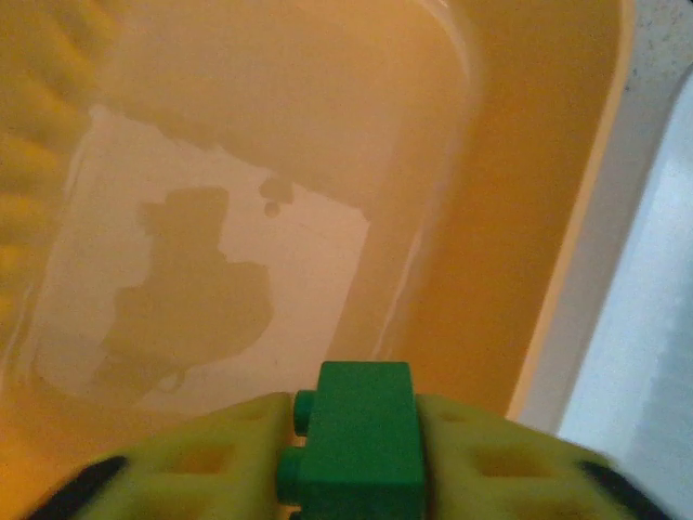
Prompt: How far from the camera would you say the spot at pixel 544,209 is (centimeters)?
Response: The spot at pixel 544,209 appears at a camera distance of 14.3cm.

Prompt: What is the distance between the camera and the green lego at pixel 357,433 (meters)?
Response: The camera sees the green lego at pixel 357,433 at a depth of 0.076m.

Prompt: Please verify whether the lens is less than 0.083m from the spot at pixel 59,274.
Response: No

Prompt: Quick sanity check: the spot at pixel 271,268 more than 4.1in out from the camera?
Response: Yes

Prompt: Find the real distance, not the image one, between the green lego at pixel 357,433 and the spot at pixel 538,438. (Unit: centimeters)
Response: The direct distance between the green lego at pixel 357,433 and the spot at pixel 538,438 works out to 3.1cm.

